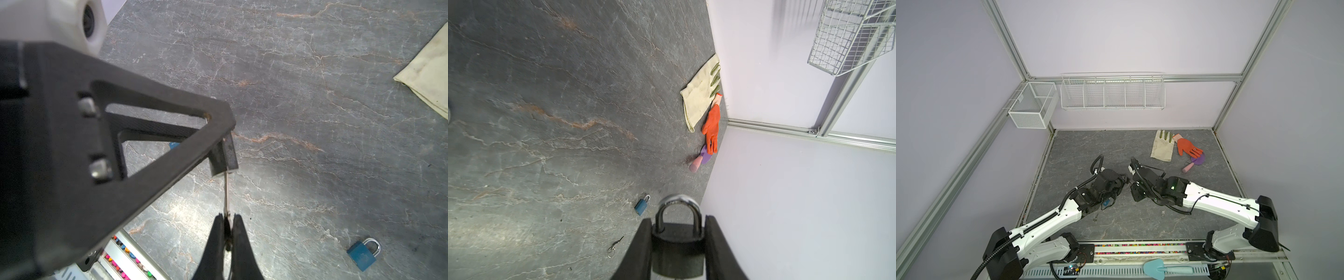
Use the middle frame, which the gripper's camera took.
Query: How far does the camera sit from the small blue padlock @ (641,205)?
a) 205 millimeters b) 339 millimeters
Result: b
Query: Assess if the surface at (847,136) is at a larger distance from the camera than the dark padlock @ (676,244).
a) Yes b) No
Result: a
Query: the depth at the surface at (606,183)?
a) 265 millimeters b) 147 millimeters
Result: a
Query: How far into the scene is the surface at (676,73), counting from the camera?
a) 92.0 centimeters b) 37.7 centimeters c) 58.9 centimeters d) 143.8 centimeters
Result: b
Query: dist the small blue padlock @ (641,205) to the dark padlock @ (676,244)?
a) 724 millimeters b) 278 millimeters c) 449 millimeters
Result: b
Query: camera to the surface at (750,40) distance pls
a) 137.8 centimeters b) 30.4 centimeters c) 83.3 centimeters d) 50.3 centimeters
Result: d
